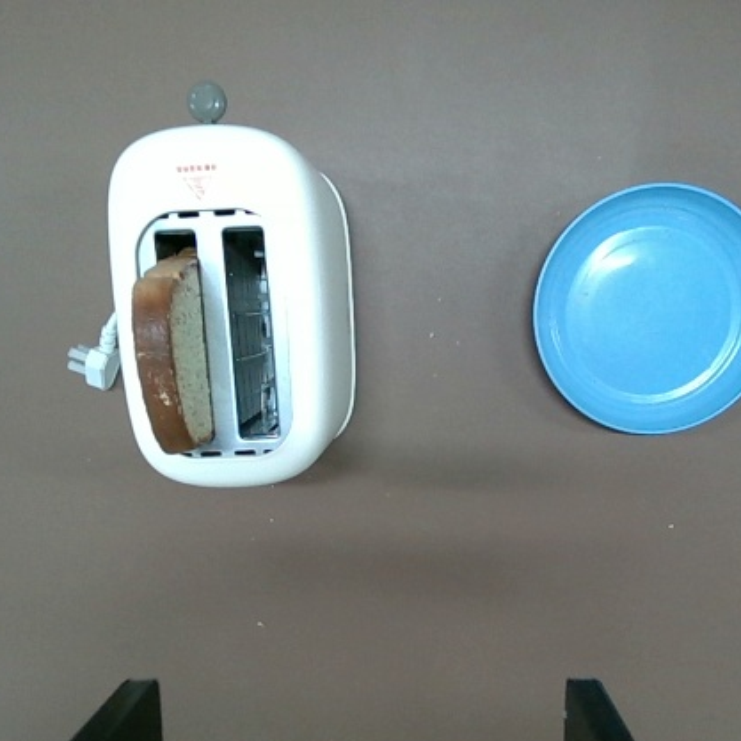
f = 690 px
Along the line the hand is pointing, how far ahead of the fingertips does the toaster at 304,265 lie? 27 centimetres
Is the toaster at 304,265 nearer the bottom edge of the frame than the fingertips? no
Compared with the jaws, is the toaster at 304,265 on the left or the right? left
